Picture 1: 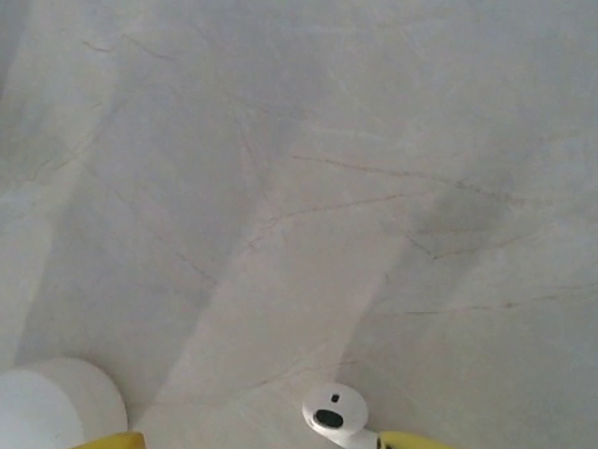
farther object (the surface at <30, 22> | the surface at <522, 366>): surface at <30, 22>
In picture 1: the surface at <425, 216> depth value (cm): 13.1
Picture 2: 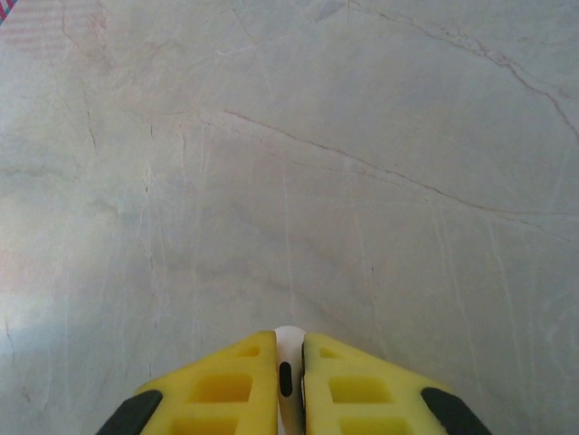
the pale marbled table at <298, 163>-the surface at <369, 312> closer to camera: surface at <369, 312>
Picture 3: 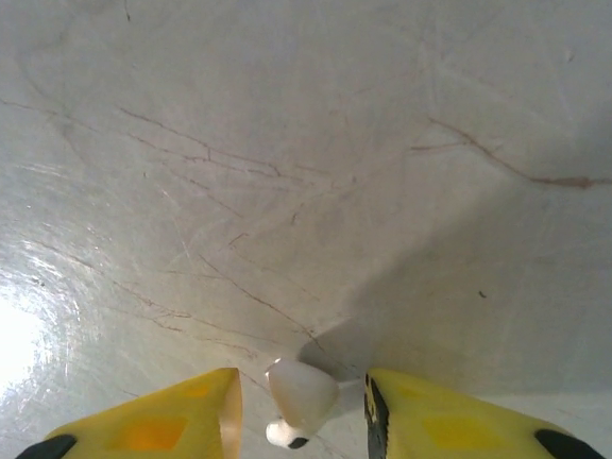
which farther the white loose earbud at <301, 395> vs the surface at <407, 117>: white loose earbud at <301, 395>
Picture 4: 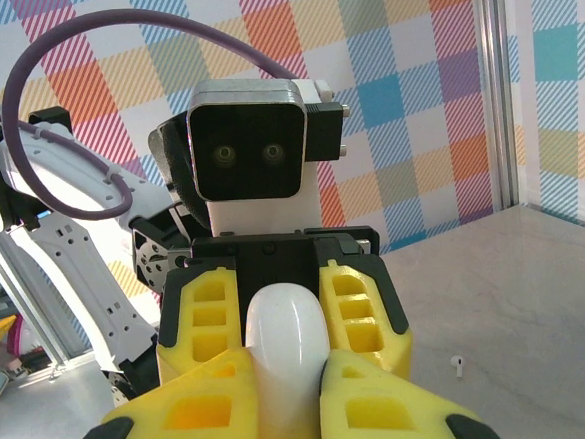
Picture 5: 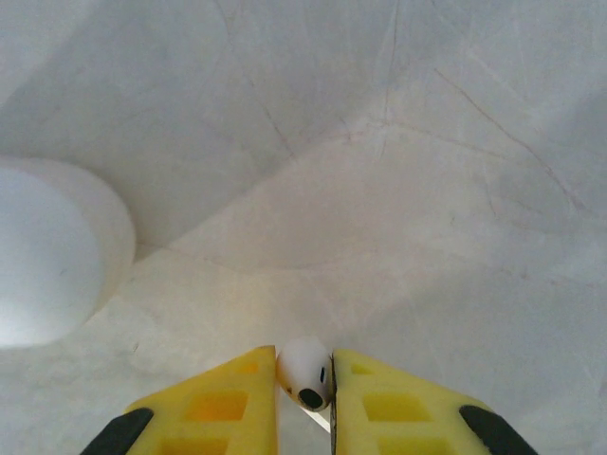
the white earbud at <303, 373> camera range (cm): 8.0
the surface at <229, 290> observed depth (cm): 10.5
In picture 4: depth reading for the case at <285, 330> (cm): 8.6
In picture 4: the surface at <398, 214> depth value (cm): 87.6
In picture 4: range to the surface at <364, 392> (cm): 7.0
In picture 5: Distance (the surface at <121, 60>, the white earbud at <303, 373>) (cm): 8.3
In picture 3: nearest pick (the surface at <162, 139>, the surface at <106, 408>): surface at <162, 139>
